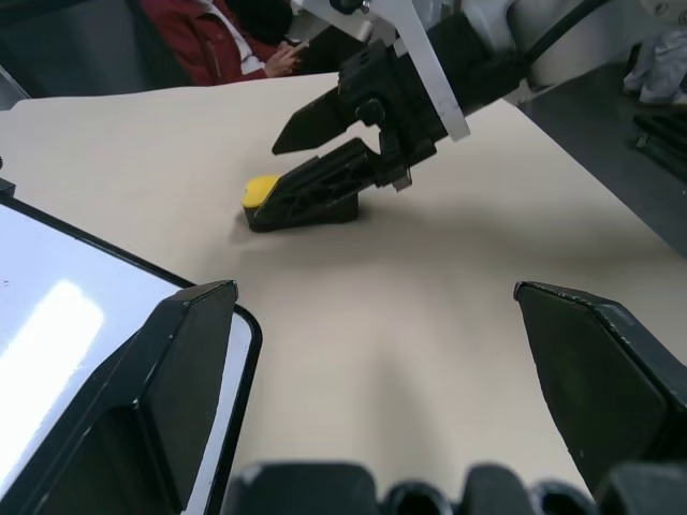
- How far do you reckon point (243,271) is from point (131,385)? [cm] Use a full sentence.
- Taking depth into account, point (243,271) and point (131,385) are 19.2 centimetres apart.
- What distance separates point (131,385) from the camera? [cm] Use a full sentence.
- Point (131,385) sits 5.9 centimetres from the camera.
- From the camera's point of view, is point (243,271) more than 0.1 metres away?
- Yep.
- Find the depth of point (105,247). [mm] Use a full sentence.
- Point (105,247) has a depth from the camera of 157 millimetres.
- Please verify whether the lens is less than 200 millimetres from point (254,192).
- Nope.
